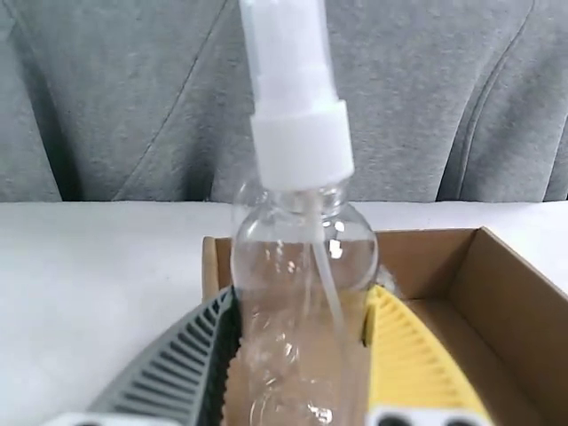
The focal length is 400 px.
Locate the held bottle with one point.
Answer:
[297,257]

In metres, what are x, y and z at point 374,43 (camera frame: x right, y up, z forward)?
(0.075, 0.143, 0.335)

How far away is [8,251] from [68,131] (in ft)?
0.430

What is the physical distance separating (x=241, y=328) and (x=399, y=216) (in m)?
0.294

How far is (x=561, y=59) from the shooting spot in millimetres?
368

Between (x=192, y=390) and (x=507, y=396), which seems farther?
(x=507, y=396)

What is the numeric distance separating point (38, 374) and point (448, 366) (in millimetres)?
207

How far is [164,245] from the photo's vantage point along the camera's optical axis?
0.309 m

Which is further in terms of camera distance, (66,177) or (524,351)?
(66,177)

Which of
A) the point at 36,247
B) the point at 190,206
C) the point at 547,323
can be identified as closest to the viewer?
the point at 547,323

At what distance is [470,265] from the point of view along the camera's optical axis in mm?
255

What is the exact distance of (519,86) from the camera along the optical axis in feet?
1.271

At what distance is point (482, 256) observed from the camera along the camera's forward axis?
0.244m

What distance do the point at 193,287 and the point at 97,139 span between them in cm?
19.2

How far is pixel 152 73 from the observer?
338 millimetres

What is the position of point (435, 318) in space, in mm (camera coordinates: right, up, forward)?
(98, -67, 262)

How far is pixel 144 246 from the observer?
0.306m

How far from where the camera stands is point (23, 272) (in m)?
0.270
